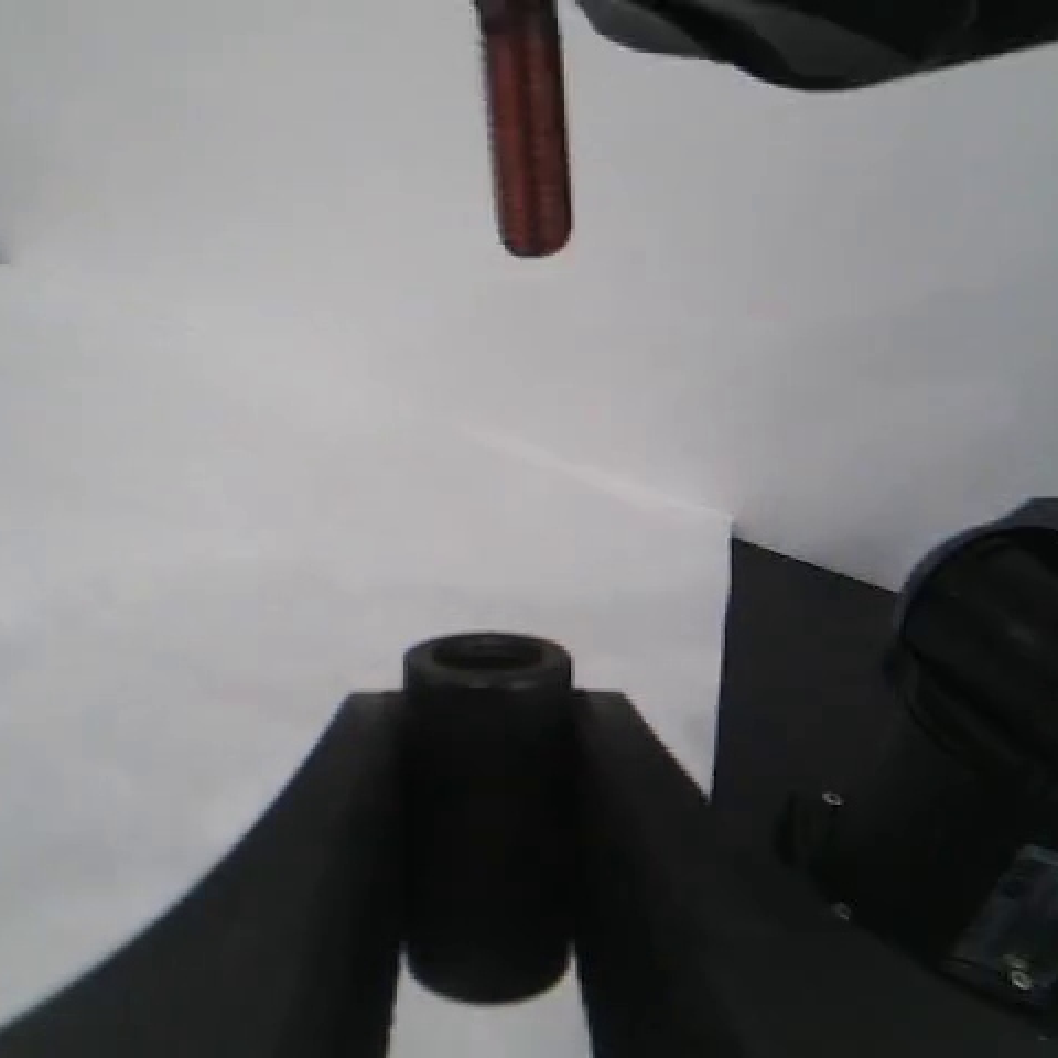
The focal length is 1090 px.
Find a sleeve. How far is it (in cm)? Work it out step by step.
Position in the image: (488, 827)
Edges: (491, 633), (491, 1003)
Span in the image = 1003 - 633 = 370 px
True span ≈ 3.5 cm
Depth = focal length · true span / span in the image = 1090 · 3.5 / 370 = 10.3 cm
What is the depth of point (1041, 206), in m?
0.62
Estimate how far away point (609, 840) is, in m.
0.09
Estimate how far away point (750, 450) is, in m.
0.73
